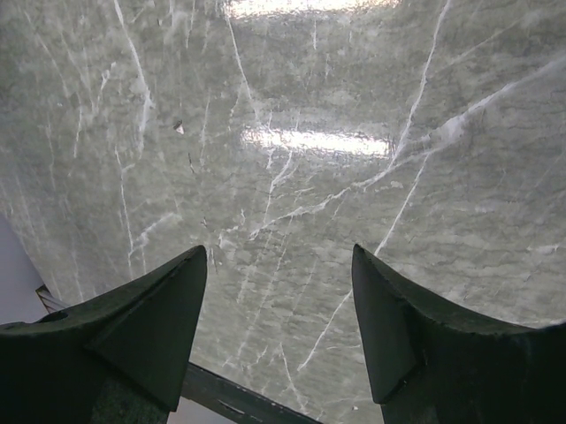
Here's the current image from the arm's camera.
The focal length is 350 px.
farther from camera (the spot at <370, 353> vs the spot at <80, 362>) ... The spot at <370, 353>
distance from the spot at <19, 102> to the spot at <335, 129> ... 16.4 inches
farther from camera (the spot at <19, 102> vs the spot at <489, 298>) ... The spot at <19, 102>
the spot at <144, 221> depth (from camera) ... 17.0 inches
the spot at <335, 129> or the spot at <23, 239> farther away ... The spot at <23, 239>
